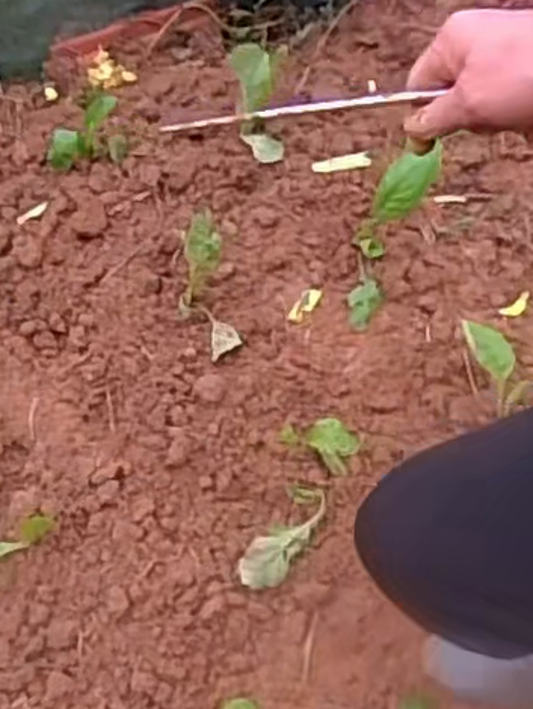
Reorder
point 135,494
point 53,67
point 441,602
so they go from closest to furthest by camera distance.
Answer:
1. point 441,602
2. point 135,494
3. point 53,67

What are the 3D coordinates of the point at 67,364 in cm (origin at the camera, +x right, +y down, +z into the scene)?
(-26.6, 1.3, 120.6)

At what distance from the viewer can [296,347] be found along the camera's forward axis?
1247mm

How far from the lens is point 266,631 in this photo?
3.470ft

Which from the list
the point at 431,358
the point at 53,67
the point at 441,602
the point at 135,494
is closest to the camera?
the point at 441,602

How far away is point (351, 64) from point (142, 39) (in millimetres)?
414

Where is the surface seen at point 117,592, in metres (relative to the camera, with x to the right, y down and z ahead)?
(-0.170, 0.269, 1.033)

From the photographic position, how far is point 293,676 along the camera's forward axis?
41.03 inches

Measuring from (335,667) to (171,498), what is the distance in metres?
0.27

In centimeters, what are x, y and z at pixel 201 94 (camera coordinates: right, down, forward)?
(-11.3, -44.9, 158.0)

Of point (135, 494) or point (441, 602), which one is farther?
point (135, 494)

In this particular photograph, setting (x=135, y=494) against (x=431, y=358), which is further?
(x=431, y=358)

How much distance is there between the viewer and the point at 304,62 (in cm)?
175.6

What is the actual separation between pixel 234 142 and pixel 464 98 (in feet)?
3.20

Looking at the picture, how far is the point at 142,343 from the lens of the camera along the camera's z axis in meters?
1.21

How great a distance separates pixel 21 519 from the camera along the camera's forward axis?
106.5 centimetres

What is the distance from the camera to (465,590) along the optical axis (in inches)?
21.76

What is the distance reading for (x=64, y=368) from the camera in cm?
120.5

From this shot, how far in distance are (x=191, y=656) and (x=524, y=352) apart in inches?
25.48

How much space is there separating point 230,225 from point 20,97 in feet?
2.03

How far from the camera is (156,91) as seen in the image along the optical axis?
5.236 ft

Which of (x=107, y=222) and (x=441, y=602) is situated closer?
(x=441, y=602)

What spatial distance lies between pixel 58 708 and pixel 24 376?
0.43 metres
